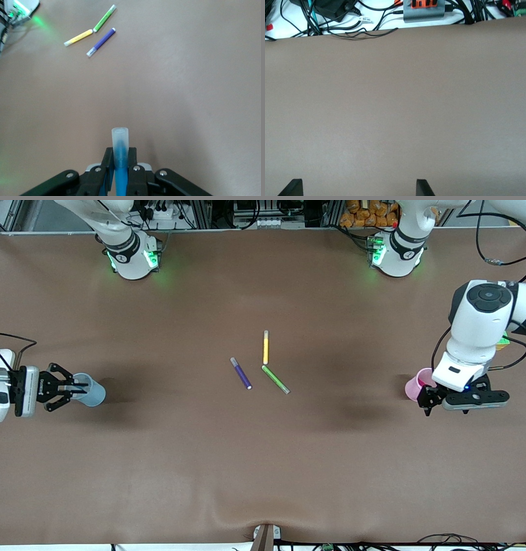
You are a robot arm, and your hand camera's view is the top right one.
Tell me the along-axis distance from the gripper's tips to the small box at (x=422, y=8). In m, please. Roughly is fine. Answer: Something like 0.30 m.
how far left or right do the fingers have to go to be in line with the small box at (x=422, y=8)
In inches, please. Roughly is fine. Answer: Close to 5 in to the right.
